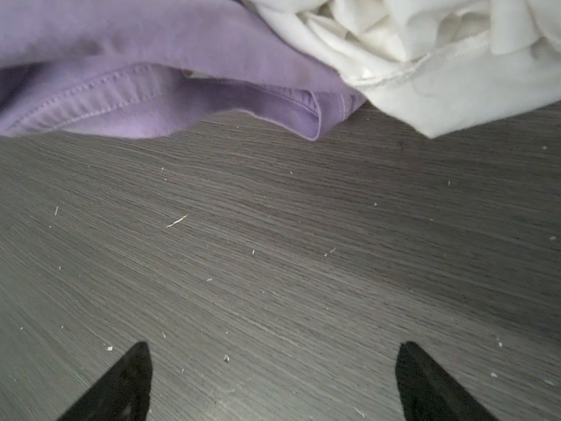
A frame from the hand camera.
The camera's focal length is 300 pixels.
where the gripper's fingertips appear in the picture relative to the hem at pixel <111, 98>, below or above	below
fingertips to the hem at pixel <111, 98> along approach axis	4 centimeters
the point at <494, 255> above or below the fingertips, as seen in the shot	above
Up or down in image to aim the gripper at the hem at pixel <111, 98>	up
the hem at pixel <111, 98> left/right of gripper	left
